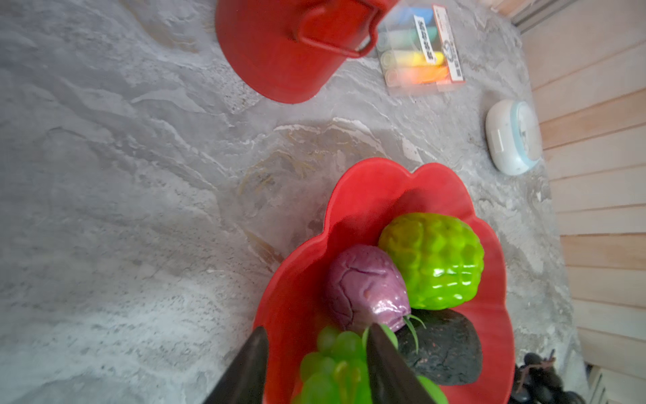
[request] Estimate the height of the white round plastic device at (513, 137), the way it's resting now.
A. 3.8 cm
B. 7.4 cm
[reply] A.
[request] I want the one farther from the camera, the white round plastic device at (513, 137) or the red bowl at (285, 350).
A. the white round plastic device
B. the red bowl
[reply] A.
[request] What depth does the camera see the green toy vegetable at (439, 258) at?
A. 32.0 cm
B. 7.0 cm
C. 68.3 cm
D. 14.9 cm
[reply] D.
